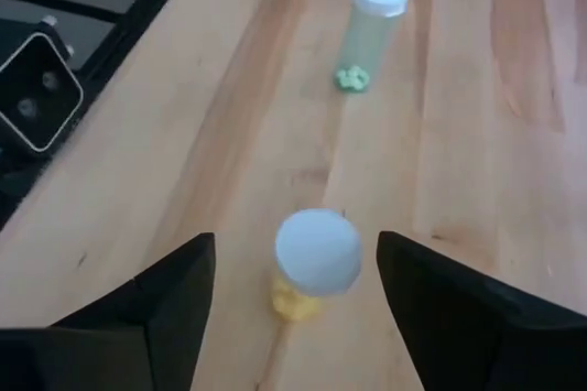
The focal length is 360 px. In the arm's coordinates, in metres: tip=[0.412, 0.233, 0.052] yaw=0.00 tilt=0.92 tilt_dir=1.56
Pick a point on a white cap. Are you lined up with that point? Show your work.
White cap: at (318, 251)
Spot straight below the gripper: (305, 249)
Gap right in the picture: about 0.003 m
Gap up in the picture: about -0.003 m
Picture right, in the arm's axes = (cos(yaw), sin(yaw)) = (cos(0.00), sin(0.00)) = (1.000, 0.000)
Picture up, in the arm's axes = (-sin(yaw), cos(yaw)) = (0.000, 1.000)
Move = gap right * picture right + gap up * picture up = 0.003 * (1.000, 0.000) + (-0.003) * (0.000, 1.000) = (0.003, -0.003) m
Target = tip + move = (0.412, 0.233) + (0.003, -0.003) = (0.415, 0.230) m
Length of the move = sqrt(0.003^2 + (-0.003)^2) = 0.004 m
Lined up (within 0.02 m)? 0.004 < 0.02, so yes
